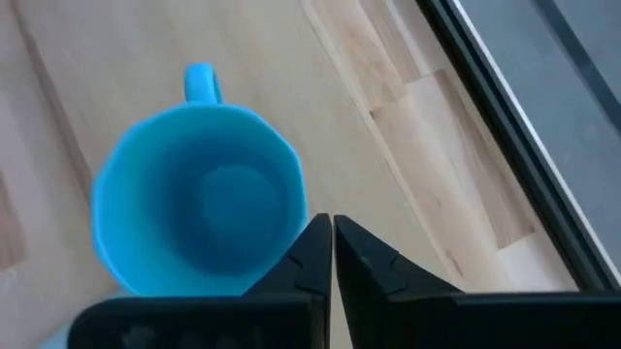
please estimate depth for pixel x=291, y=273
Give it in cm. 6.6 centimeters
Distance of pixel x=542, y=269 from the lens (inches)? 10.8 inches
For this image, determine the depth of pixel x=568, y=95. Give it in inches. 41.2 inches
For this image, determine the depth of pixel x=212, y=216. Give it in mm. 197 millimeters
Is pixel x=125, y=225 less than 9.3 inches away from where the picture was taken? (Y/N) Y
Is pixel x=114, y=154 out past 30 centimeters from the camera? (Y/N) N
